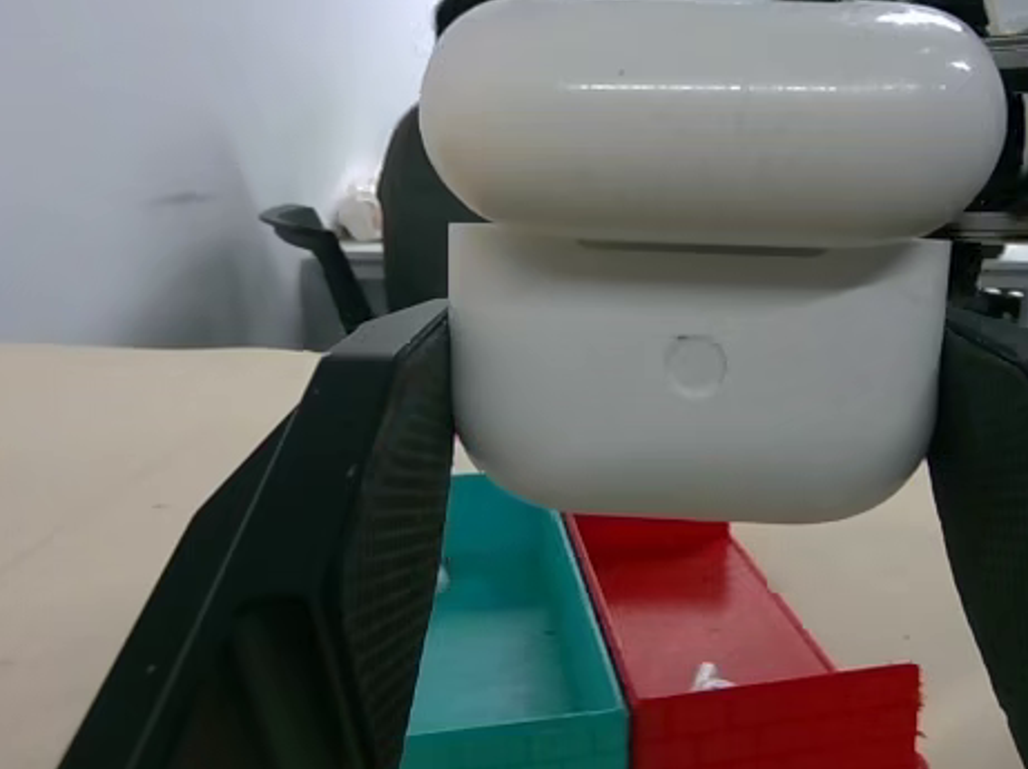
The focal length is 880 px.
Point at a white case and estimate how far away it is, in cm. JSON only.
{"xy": [701, 284], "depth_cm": 8.7}
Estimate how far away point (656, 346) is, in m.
0.088
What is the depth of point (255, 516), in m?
0.064
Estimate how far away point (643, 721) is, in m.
0.204
